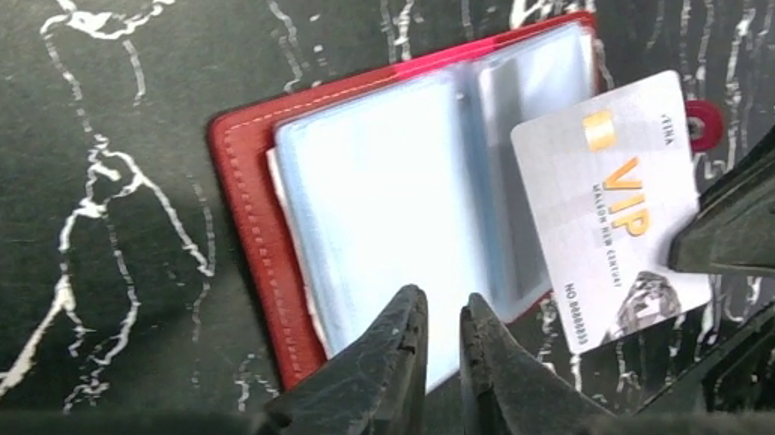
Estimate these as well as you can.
[INFO] the red card holder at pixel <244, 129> lateral side relative to the gripper: Left
[INFO] lateral gap from the jaws to the white credit card at pixel <601, 152>: Right 5cm
[INFO] the red card holder forward separation from fingertips along the gripper's pointing direction: 4cm
[INFO] depth to the white credit card at pixel <601, 152>: 20cm
